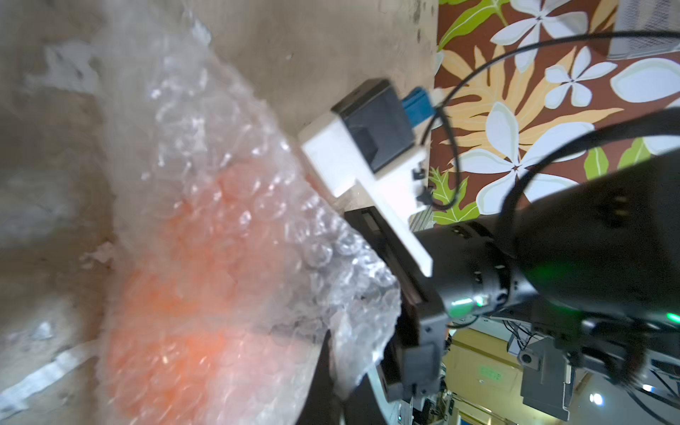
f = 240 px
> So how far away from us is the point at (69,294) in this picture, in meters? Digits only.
0.084
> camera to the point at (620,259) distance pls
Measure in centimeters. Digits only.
9.3
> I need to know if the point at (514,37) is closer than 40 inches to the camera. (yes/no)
Yes
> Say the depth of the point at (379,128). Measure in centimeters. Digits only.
10.1
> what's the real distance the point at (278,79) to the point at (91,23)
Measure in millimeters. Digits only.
85
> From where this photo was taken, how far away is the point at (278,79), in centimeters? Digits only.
15.0
